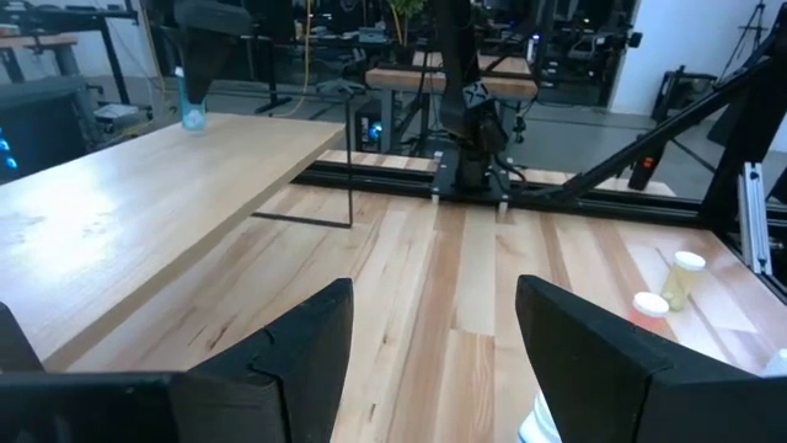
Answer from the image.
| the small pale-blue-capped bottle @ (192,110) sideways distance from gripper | 8.9 inches to the left |
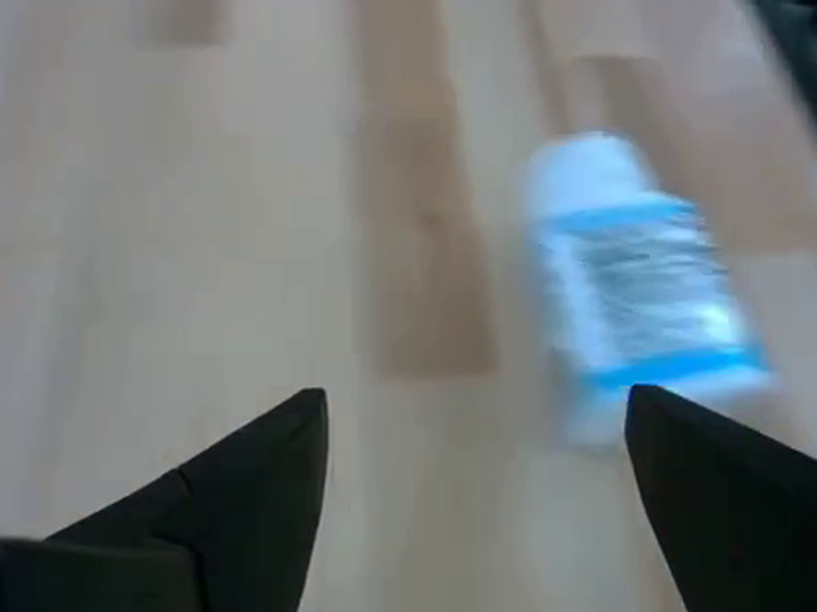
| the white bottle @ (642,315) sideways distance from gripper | 1.8 inches to the right |
